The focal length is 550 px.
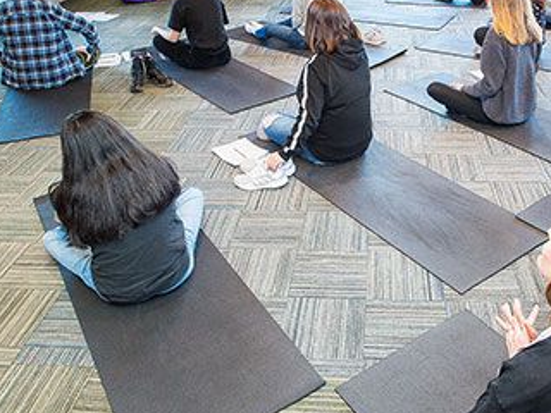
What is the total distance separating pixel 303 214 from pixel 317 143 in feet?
1.64

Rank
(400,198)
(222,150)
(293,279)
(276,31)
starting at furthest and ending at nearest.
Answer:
1. (276,31)
2. (222,150)
3. (400,198)
4. (293,279)

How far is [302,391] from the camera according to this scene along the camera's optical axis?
188cm

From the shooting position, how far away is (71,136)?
1.97 m

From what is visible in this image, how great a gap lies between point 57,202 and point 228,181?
1.17 metres

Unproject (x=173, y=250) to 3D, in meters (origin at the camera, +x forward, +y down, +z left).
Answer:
(2.24, 0.17, 0.38)

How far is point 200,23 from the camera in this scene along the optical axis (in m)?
4.45

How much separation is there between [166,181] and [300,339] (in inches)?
30.2

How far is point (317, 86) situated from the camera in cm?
285

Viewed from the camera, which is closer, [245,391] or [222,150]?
[245,391]

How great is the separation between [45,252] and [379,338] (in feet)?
5.34

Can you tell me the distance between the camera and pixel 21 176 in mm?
3409

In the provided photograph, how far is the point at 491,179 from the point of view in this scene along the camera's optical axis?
2.90m

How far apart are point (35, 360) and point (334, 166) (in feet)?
5.70

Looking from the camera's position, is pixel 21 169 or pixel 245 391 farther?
pixel 21 169

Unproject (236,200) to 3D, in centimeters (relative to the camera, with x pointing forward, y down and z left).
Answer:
(297, -3, 19)

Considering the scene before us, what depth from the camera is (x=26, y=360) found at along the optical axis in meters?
2.20

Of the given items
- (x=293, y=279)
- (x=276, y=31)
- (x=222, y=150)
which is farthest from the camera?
(x=276, y=31)

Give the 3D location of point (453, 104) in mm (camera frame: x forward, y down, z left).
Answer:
(3487, -672, -1171)

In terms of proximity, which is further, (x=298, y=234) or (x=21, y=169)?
(x=21, y=169)

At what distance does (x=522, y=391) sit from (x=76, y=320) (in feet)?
5.88

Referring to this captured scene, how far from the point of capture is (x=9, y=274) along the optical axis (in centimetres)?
265

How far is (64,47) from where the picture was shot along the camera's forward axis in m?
4.45
